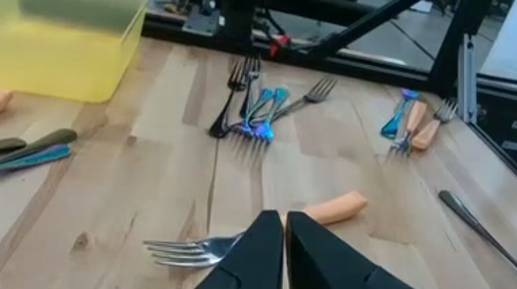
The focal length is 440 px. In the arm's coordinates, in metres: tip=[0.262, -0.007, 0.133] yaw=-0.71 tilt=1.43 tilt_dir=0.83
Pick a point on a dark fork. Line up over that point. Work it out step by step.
Dark fork: pixel (218, 130)
Spot straight below the gripper: below the image
Offset right in the image: about -0.013 m
Offset up in the image: about 0.339 m
Image right, in the arm's axes = (cos(yaw), sin(yaw)) = (cos(-0.71), sin(-0.71)) = (0.758, -0.652)
Image up, in the arm's axes = (-sin(yaw), cos(yaw)) = (0.652, 0.758)
Move = offset right * image right + offset up * image up = -0.013 * (0.758, -0.652) + 0.339 * (0.652, 0.758) = (0.211, 0.265) m
Target = tip + move = (0.262, -0.007) + (0.211, 0.265) = (0.473, 0.258) m
Length of the move = sqrt(0.211^2 + 0.265^2) = 0.339 m
Lined up before moving (within 0.02 m)? 0.339 >= 0.02, so no
